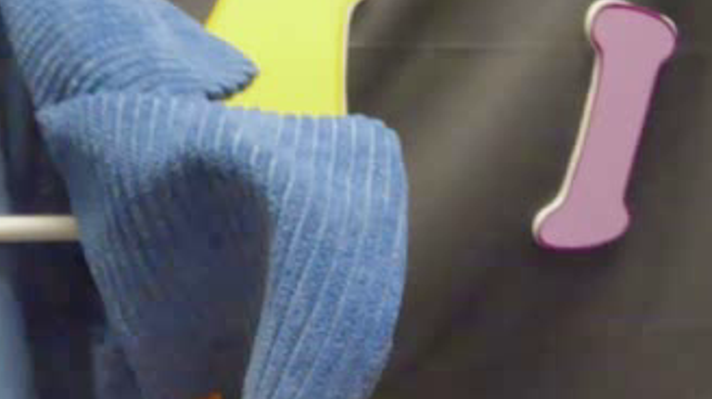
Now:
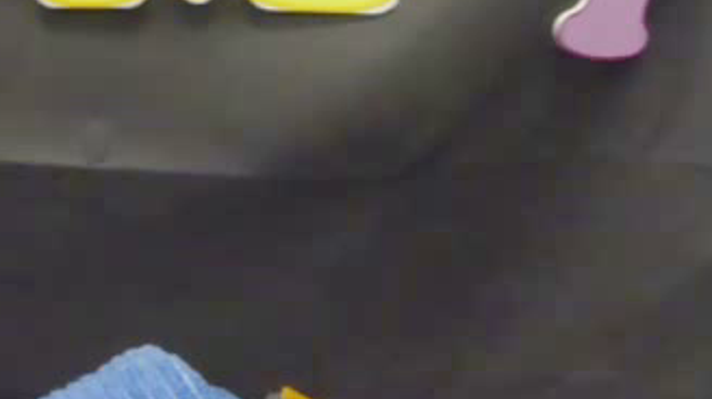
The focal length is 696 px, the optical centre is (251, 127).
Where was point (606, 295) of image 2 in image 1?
out of view
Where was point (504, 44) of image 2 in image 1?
[484, 253]
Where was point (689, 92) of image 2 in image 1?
[675, 264]
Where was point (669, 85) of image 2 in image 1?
[655, 261]
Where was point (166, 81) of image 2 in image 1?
hidden
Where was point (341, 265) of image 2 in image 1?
out of view
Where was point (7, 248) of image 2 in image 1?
out of view
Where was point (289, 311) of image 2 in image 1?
out of view
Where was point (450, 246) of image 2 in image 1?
out of view
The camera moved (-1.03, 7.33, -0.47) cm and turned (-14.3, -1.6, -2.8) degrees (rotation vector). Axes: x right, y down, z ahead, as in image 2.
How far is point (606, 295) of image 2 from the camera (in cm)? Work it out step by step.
Same point in image 1: out of view, so can't triangulate
Depth: about 74.0 cm
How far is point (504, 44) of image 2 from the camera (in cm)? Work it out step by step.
Same point in image 1: (484, 253)
Lens distortion: too large to triangulate
Depth: about 66.6 cm
